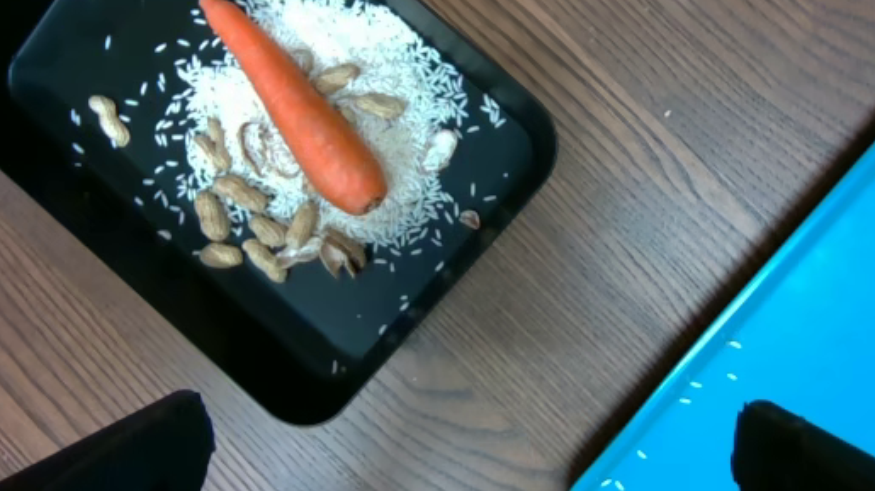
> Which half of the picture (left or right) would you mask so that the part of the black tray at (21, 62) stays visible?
Right.
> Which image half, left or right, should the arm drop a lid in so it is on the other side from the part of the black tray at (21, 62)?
Right.
